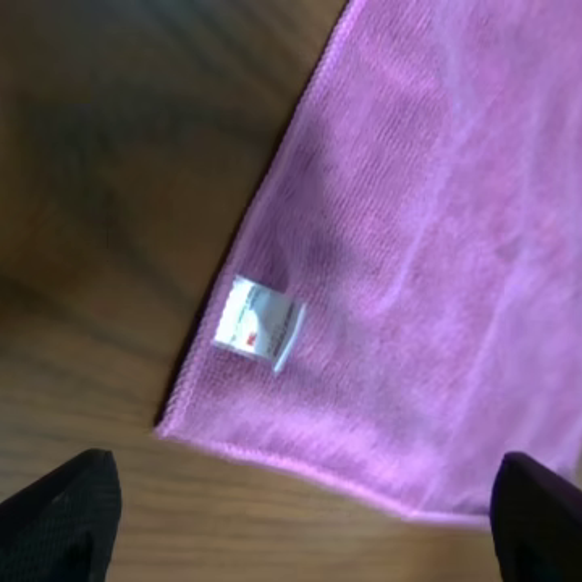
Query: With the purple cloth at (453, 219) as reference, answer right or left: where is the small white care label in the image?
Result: Left.
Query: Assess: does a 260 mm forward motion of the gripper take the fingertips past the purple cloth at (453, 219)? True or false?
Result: True.
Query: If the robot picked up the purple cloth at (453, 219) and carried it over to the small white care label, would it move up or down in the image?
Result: Down.
